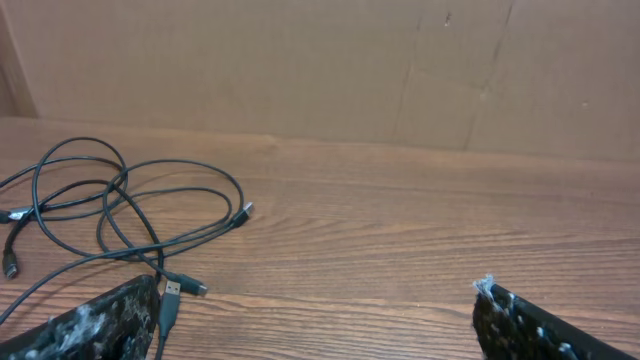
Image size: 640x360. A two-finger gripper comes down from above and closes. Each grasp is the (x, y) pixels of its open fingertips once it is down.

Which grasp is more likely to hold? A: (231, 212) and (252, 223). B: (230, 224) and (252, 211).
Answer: A

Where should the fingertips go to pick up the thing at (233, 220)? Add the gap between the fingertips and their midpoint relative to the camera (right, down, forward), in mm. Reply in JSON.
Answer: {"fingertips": [[230, 213], [251, 223]], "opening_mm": 34, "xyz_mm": [-95, 45, 386]}

